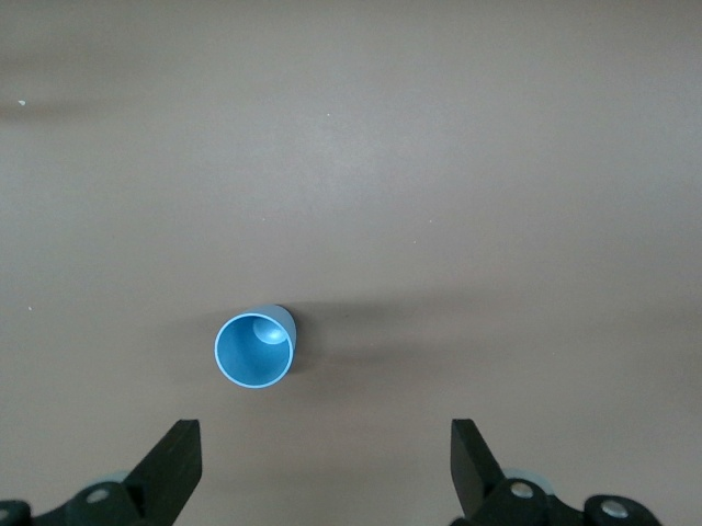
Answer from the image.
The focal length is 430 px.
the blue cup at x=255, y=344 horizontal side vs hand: left
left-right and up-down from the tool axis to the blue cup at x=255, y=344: left 111 millimeters, down 62 millimeters
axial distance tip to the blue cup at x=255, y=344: 350 millimeters
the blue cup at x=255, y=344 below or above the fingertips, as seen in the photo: above
